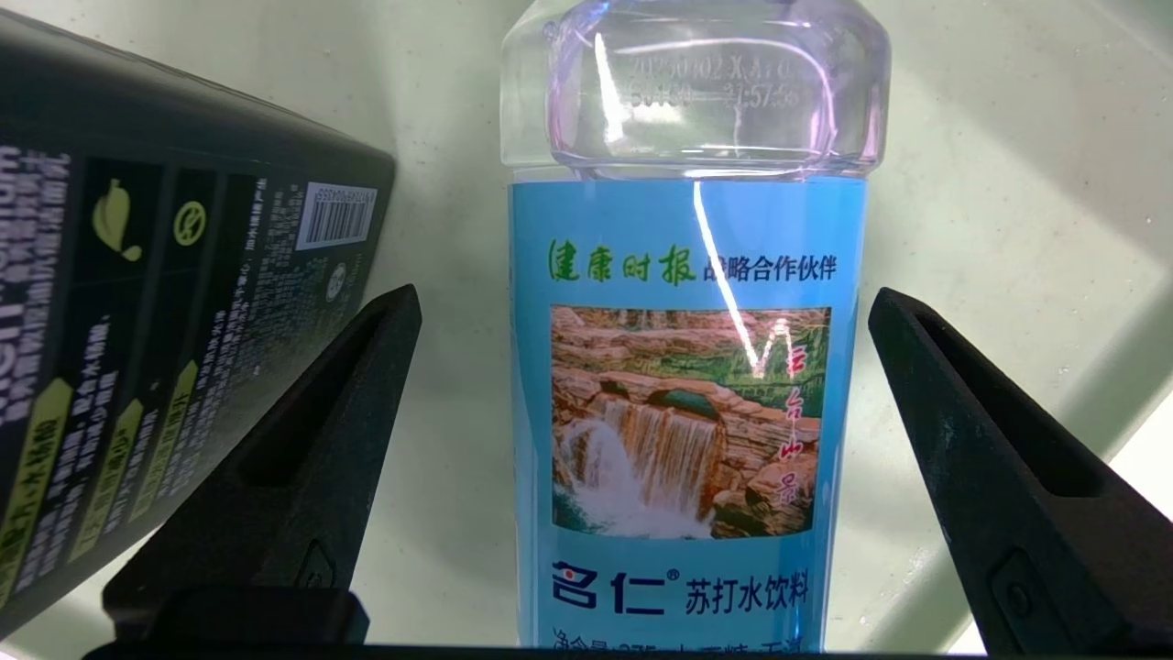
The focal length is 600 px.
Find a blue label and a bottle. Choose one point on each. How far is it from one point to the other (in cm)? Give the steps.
Blue label: pixel (685, 278), depth ≈ 8.0 cm
Bottle: pixel (694, 108), depth ≈ 7.6 cm
Offset across the image ≈ 2.1 cm
Depth offset = 8.0 - 7.6 = 0.4 cm
Distance = sqrt(offset across the image^2 + depth offset^2) = sqrt(2.1^2 + 0.4^2) = 2.1 cm
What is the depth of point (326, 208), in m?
0.100
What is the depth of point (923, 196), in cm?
13.7
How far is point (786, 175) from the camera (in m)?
0.079
